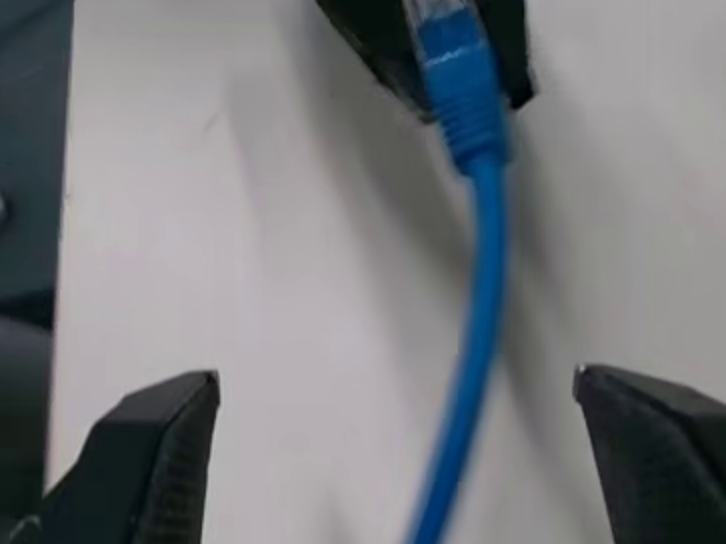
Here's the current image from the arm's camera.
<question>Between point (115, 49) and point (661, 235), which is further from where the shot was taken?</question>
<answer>Point (115, 49)</answer>
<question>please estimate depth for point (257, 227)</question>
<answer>0.22 meters</answer>
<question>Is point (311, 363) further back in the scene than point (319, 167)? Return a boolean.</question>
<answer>False</answer>
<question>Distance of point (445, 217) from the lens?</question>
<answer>0.21 meters</answer>
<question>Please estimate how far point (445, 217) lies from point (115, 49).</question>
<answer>0.13 meters</answer>
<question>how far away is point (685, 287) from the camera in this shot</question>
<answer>0.20 meters</answer>
